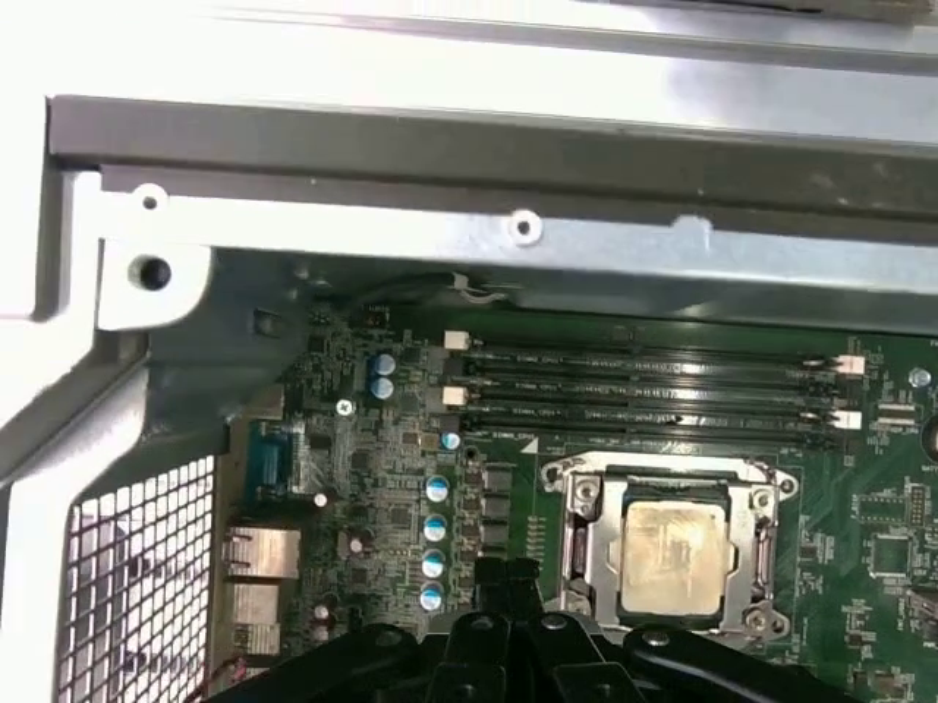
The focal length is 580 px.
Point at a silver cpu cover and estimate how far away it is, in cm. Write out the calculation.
Pixel: (669, 535)
Edge pixels: (563, 540), (774, 550)
Size in pixels = √((774 - 563)² + (550 - 540)²) = 211 px
Actual size ≈ 8.2 cm
Distance from the camera = focal length × actual size / size in pixels = 580 × 8.2 / 211 = 22.5 cm
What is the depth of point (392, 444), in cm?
22.5
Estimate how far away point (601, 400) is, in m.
0.225
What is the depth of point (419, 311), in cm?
22.6
